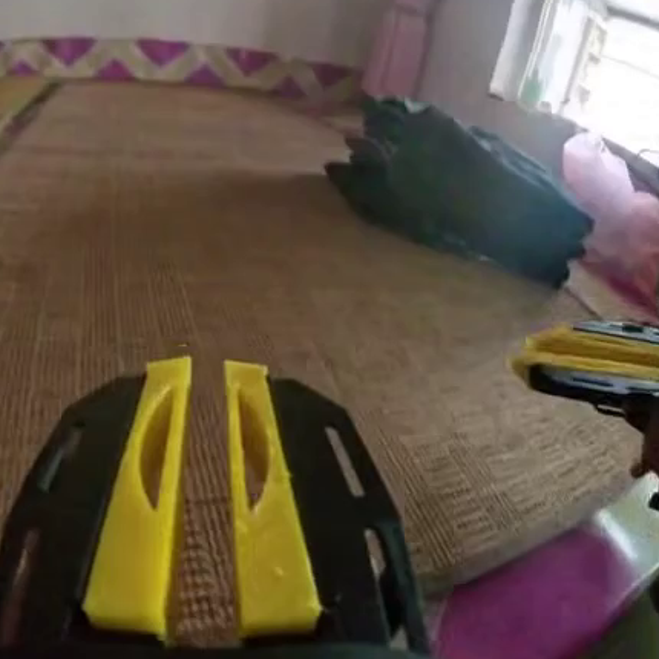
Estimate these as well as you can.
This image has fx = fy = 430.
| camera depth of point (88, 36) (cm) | 134.8 |
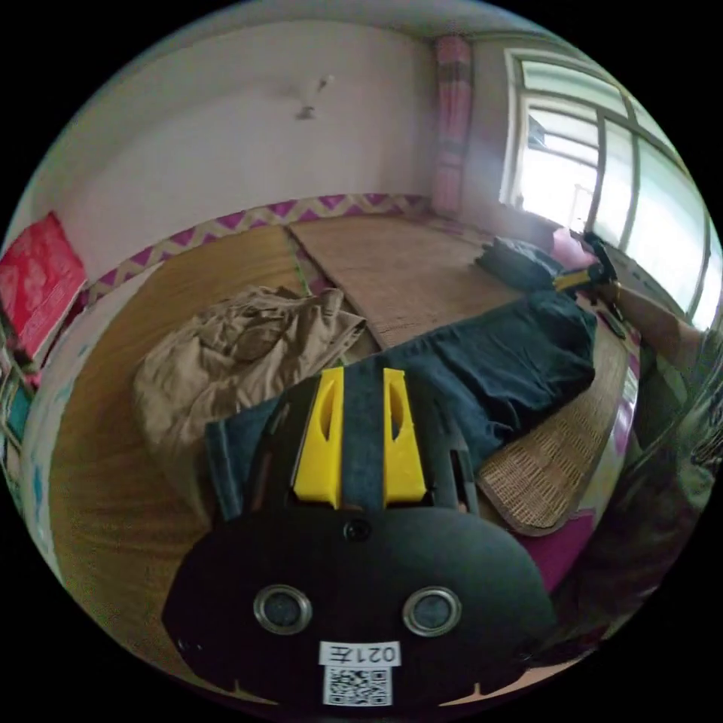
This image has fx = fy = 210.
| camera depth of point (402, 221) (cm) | 131.6 |
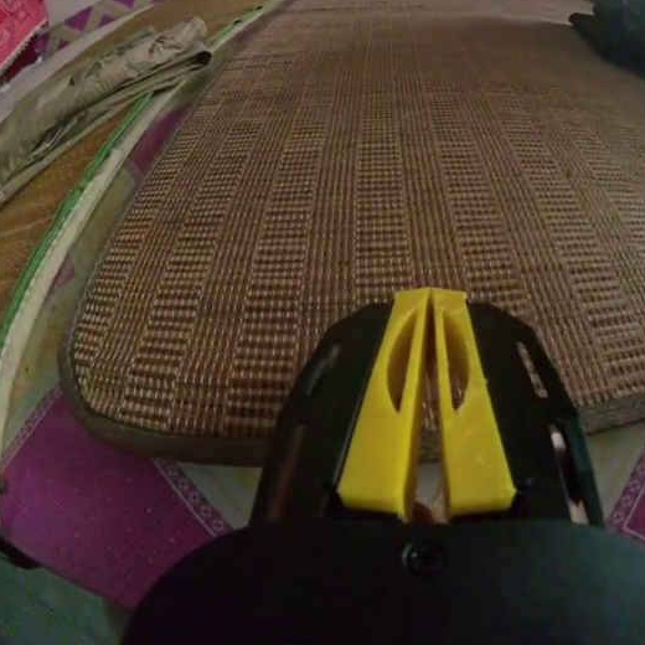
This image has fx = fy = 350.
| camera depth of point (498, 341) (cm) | 8.8 |
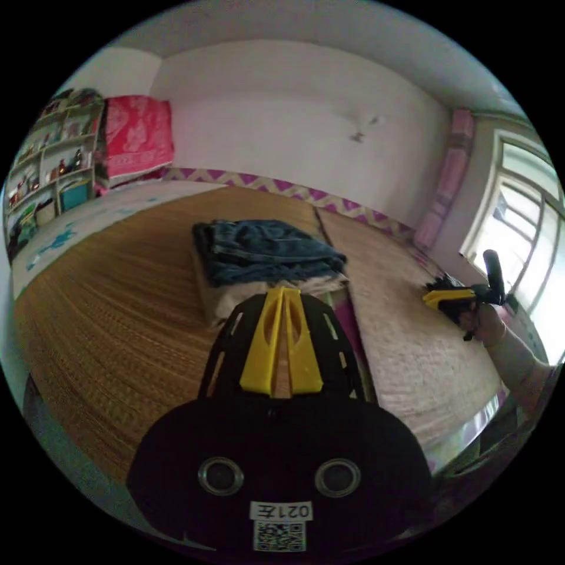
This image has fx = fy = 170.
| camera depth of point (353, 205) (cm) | 165.8 |
